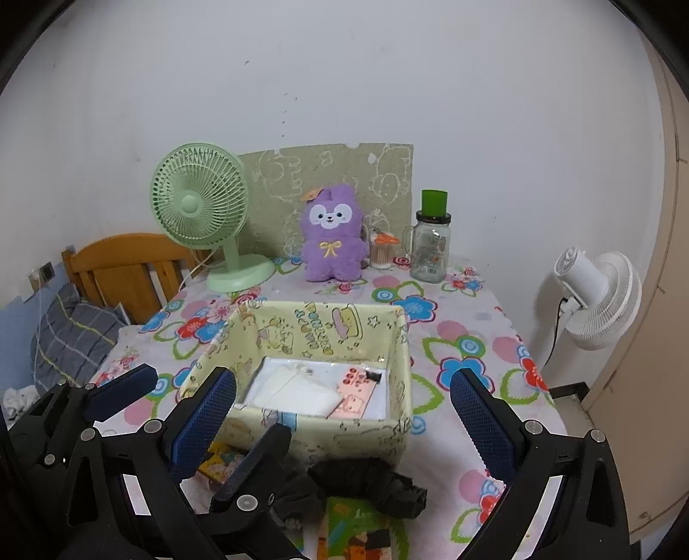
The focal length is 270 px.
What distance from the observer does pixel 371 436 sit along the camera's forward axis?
17.1 cm

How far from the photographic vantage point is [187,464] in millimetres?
60

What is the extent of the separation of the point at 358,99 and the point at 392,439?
2.070 ft

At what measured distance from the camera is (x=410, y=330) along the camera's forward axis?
1.334 feet

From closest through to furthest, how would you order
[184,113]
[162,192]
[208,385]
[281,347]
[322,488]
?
[208,385], [322,488], [281,347], [162,192], [184,113]

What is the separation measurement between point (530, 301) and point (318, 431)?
802mm

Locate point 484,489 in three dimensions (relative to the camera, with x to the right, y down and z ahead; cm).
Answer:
(13.9, 19.0, 18.0)

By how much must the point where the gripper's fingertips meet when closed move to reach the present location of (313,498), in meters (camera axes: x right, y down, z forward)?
(-0.024, 0.120, 0.031)

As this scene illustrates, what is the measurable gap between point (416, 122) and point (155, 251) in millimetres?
830

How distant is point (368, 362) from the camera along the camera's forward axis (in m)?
0.33

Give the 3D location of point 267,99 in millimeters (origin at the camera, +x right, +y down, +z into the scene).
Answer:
(-180, -467, 489)

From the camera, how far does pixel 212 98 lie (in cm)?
48.2

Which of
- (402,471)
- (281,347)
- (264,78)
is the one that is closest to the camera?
(402,471)

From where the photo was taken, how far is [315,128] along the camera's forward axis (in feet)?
1.73

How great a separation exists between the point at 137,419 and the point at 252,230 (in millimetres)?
541

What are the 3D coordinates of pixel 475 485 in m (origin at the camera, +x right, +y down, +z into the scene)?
(0.130, 0.187, 0.186)

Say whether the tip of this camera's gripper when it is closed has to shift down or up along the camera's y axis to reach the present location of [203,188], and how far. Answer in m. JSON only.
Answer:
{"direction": "up", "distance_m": 0.224}

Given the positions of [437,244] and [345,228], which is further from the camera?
[345,228]

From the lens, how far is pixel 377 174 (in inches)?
22.54

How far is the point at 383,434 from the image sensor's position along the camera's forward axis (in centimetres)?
16.9

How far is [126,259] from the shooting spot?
708 millimetres

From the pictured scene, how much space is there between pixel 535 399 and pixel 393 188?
0.52 metres

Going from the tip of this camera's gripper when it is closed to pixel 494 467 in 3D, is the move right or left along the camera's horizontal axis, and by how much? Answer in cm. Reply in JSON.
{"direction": "right", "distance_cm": 4.7}

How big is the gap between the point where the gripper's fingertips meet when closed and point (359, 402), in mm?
168

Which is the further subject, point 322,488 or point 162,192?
point 162,192

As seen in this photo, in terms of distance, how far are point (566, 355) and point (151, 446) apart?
1.28 metres

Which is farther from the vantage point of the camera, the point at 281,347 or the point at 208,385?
the point at 281,347
